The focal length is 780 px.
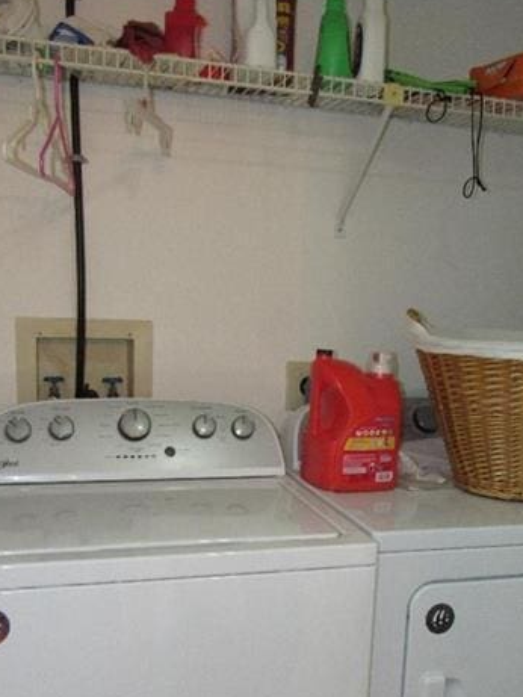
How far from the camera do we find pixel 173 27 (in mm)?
1756

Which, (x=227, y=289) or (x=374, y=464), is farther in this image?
(x=227, y=289)

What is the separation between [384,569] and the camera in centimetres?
132

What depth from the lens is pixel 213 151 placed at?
197 centimetres

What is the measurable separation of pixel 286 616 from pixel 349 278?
3.48 feet

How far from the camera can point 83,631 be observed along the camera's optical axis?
115cm

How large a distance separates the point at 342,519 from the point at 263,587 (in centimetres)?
26

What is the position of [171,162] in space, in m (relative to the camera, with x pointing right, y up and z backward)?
(-0.21, 0.44, -1.95)

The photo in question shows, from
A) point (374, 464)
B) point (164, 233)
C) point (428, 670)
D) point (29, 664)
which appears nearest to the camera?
point (29, 664)

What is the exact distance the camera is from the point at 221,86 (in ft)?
5.83

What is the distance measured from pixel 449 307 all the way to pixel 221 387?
684 millimetres

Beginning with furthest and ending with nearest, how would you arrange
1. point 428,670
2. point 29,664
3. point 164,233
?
1. point 164,233
2. point 428,670
3. point 29,664

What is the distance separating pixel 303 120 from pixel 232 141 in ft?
0.64

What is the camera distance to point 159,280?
1.95m

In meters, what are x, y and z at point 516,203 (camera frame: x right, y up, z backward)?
(0.71, 0.40, -2.21)

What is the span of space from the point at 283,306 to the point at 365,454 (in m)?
0.56

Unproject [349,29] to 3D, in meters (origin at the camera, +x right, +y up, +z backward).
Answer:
(0.21, 0.75, -1.94)

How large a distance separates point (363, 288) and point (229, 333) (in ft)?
1.26

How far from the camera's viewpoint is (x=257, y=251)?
2017 millimetres

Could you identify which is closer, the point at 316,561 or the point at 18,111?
the point at 316,561

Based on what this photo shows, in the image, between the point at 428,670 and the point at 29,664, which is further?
the point at 428,670

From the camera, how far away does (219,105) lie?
197cm

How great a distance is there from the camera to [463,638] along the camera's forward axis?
1379mm
